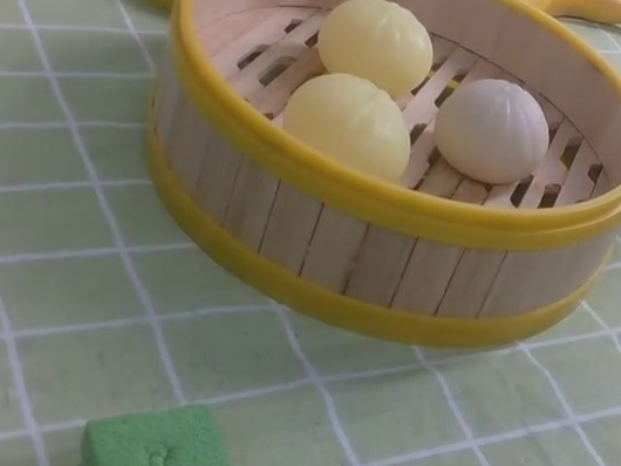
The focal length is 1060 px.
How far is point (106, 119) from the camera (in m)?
0.456
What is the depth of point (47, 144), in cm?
42.9
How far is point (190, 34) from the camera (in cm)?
41.2
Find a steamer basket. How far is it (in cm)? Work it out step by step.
Location: (438, 258)
Opposite edges: (171, 53), (612, 240)
Size in pixels = √((612 − 171)² + (240 − 53)²) = 479 px
Actual size ≈ 19.1 cm
Depth = focal length × actual size ÷ size in pixels = 1060 × 19.1 ÷ 479 = 42.3 cm
